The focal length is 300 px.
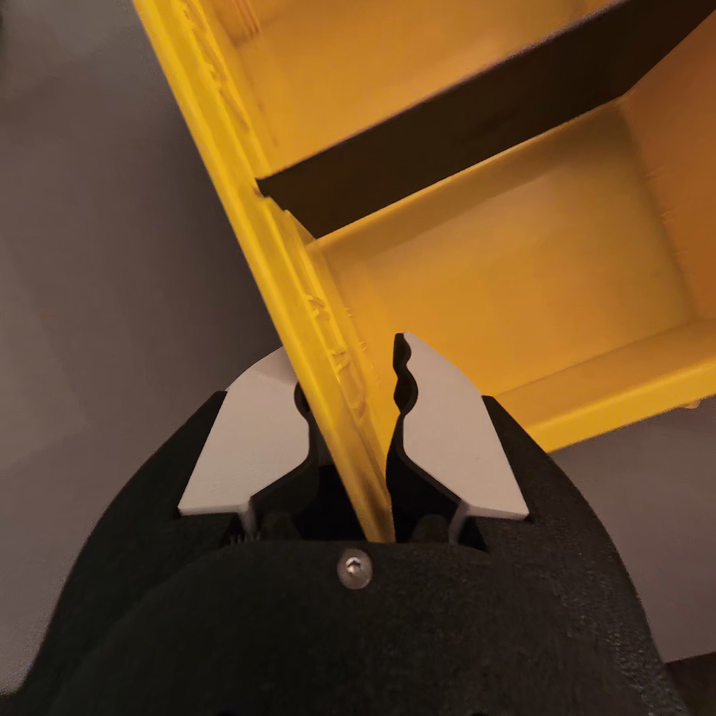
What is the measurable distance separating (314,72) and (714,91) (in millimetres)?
196

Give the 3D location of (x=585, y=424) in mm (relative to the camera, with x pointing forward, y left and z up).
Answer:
(134, -101, -29)

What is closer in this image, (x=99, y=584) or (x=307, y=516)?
(x=99, y=584)

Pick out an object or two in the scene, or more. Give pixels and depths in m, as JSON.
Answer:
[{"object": "black divider", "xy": [445, 155], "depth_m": 0.147}, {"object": "grey tabletop", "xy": [97, 232], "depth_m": 0.203}, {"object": "yellow bin", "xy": [271, 217], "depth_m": 0.114}]

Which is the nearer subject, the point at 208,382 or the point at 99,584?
the point at 99,584

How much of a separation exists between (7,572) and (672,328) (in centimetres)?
49.0

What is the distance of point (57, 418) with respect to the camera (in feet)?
0.711

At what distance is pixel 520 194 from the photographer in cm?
17.8

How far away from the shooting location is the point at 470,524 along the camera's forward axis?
62 mm

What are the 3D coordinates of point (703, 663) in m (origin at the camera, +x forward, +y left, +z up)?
(0.203, -0.233, -0.207)

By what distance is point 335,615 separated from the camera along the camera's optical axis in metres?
0.044

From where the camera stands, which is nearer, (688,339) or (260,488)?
(260,488)

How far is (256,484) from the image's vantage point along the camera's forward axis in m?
0.066

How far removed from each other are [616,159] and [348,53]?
0.167 meters

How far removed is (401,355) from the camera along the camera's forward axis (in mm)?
123

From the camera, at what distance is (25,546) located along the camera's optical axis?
22.7 centimetres

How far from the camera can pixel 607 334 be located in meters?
0.180

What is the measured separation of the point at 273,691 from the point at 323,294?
0.128 m
